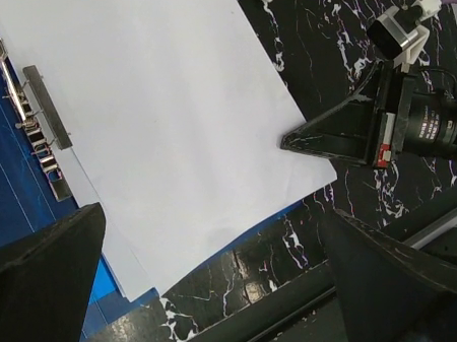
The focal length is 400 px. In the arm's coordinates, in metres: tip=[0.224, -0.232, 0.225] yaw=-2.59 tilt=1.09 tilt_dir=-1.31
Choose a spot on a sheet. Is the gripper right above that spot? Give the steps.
Sheet: at (175, 105)
Where the gripper would land: (94, 221)
Gap right in the image ~ 0.067 m
Gap up in the image ~ 0.111 m
Image right, in the arm's axes = (cos(yaw), sin(yaw)) = (cos(-2.59), sin(-2.59)) = (-0.852, -0.524)
Image up, in the arm's axes = (-sin(yaw), cos(yaw)) = (0.524, -0.852)
Move = gap right * image right + gap up * image up = 0.067 * (-0.852, -0.524) + 0.111 * (0.524, -0.852) = (0.001, -0.130) m
Target = tip + move = (0.224, -0.232) + (0.001, -0.130) = (0.225, -0.362) m
Distance to move = sqrt(0.001**2 + (-0.130)**2) = 0.130 m
Lined up (within 0.02 m)? 0.130 >= 0.02, so no
